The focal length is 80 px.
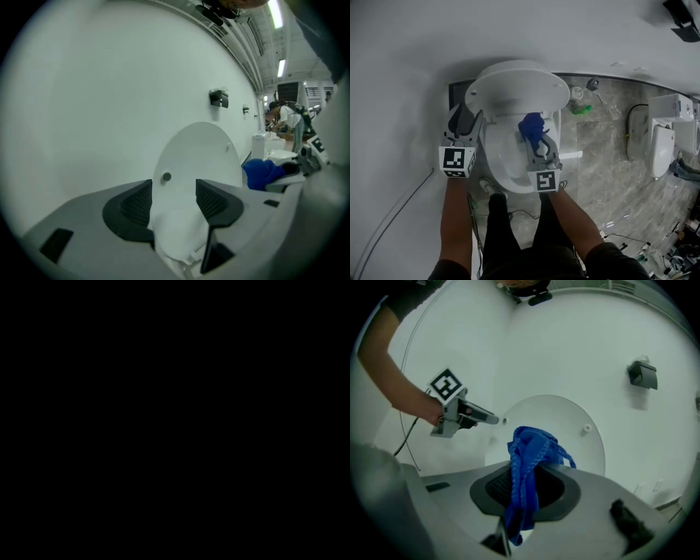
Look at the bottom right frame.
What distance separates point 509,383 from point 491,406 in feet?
0.898

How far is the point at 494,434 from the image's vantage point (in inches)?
12.18

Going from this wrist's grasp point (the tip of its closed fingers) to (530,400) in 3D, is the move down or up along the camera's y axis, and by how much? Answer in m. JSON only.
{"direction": "up", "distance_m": 0.114}

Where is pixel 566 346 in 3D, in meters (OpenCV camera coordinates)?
(0.277, -0.497, 0.420)

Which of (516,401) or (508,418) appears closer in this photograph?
(508,418)

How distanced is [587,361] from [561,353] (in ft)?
0.594

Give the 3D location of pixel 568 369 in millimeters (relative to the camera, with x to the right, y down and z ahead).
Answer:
(262, -306, 428)

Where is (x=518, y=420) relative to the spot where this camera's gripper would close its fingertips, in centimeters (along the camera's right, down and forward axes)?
(-1.8, -4.8, 16.7)

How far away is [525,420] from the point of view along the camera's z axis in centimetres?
26.2

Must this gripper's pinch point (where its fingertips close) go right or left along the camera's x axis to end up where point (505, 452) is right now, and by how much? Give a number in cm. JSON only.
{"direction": "left", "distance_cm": 6.8}

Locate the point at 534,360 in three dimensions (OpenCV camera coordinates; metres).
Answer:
(0.066, -0.434, 0.534)

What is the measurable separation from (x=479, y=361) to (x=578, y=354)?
745 millimetres

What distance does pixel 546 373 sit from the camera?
0.496m

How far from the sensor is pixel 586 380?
381 mm

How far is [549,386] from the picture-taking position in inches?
19.20

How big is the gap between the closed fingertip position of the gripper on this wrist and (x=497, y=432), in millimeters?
225

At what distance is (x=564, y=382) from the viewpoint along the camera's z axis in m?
0.444

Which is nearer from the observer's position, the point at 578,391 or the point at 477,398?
the point at 578,391

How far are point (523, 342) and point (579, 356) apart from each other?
0.507 metres

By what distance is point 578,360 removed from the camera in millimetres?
394

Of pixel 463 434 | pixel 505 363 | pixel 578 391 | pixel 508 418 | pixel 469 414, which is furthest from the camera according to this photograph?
pixel 505 363

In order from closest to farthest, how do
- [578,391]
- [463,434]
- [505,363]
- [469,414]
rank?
[469,414]
[578,391]
[463,434]
[505,363]

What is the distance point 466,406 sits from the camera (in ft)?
0.615

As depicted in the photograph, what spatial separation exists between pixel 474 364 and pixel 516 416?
62.1 centimetres

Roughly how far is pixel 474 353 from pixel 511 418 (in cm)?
67.6

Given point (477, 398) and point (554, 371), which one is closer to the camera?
point (554, 371)

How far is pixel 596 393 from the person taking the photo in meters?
0.360
